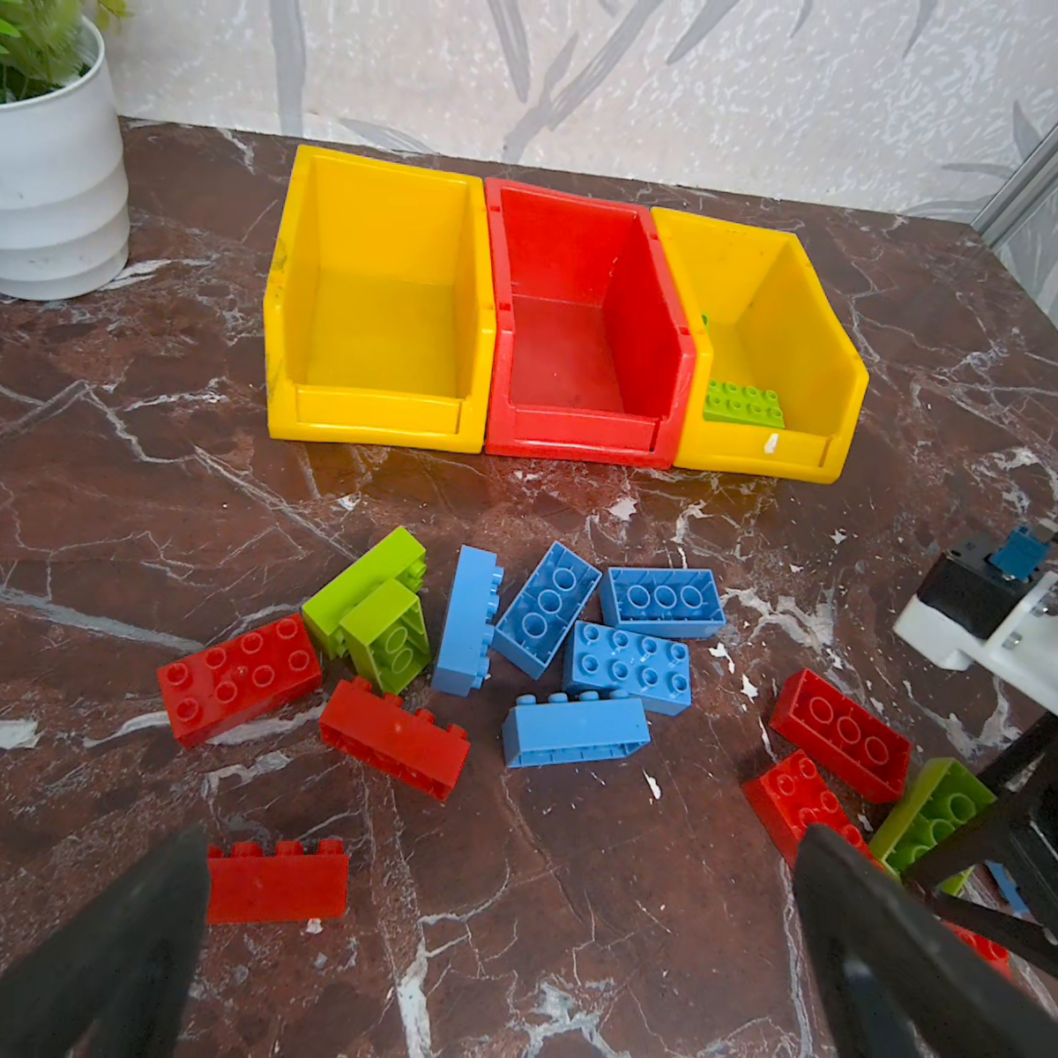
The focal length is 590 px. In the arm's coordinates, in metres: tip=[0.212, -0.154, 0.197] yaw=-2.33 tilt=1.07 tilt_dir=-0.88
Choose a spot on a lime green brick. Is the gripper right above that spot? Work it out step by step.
Lime green brick: at (945, 799)
Where the gripper would land: (392, 923)
Offset right in the picture ~ 0.267 m
Offset up in the picture ~ 0.047 m
Picture right, in the arm's axes = (cos(yaw), sin(yaw)) = (cos(-2.33), sin(-2.33)) = (-0.688, -0.725)
Picture up, in the arm's axes = (-sin(yaw), cos(yaw)) = (0.725, -0.688)
Move = offset right * picture right + offset up * picture up = 0.267 * (-0.688, -0.725) + 0.047 * (0.725, -0.688) = (-0.150, -0.226) m
New position = tip + move = (0.212, -0.154) + (-0.150, -0.226) = (0.062, -0.380) m
Length of the move = sqrt((-0.150)**2 + (-0.226)**2) = 0.271 m
Lined up (within 0.02 m)? 0.271 >= 0.02, so no
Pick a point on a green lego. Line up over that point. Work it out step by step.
Green lego: at (392, 560)
Where the gripper would land: (392, 923)
Offset right in the picture ~ -0.015 m
Offset up in the picture ~ 0.144 m
Picture right, in the arm's axes = (cos(yaw), sin(yaw)) = (cos(-2.33), sin(-2.33)) = (-0.688, -0.725)
Picture up, in the arm's axes = (-sin(yaw), cos(yaw)) = (0.725, -0.688)
Move = offset right * picture right + offset up * picture up = -0.015 * (-0.688, -0.725) + 0.144 * (0.725, -0.688) = (0.115, -0.088) m
New position = tip + move = (0.212, -0.154) + (0.115, -0.088) = (0.327, -0.242) m
Length of the move = sqrt(0.115**2 + (-0.088)**2) = 0.145 m
Lined up already (within 0.02 m)? 0.145 >= 0.02, so no
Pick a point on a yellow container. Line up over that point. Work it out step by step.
Yellow container: at (381, 292)
Where the gripper would land: (392, 923)
Offset right in the picture ~ -0.042 m
Offset up in the picture ~ 0.368 m
Picture right, in the arm's axes = (cos(yaw), sin(yaw)) = (cos(-2.33), sin(-2.33)) = (-0.688, -0.725)
Picture up, in the arm's axes = (-sin(yaw), cos(yaw)) = (0.725, -0.688)
Move = offset right * picture right + offset up * picture up = -0.042 * (-0.688, -0.725) + 0.368 * (0.725, -0.688) = (0.296, -0.223) m
New position = tip + move = (0.212, -0.154) + (0.296, -0.223) = (0.508, -0.377) m
Length of the move = sqrt(0.296**2 + (-0.223)**2) = 0.371 m
Lined up already (within 0.02 m)? 0.371 >= 0.02, so no
